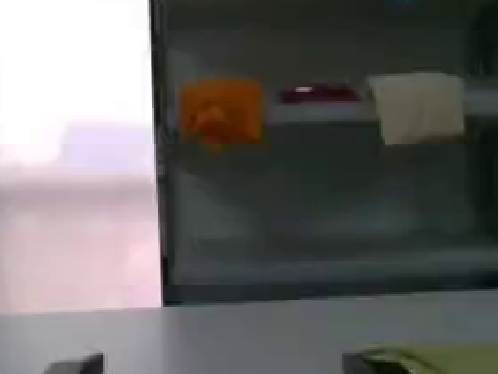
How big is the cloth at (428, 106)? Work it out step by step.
Actual size ≈ 19.5 cm
Opposite edges: (378, 111), (463, 104)
Size in pixels = √((463 - 378)² + (111 - 104)²) = 85 px
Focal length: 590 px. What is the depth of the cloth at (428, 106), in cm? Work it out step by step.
Depth = focal length · actual size / size in pixels = 590 · 19.5 / 85 = 135.4 cm
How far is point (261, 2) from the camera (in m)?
1.537
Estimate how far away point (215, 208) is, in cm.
167.9
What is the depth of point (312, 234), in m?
1.672
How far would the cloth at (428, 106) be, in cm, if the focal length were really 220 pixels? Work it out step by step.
Depth = focal length · actual size / size in pixels = 220 · 19.5 / 85 = 50.5 cm
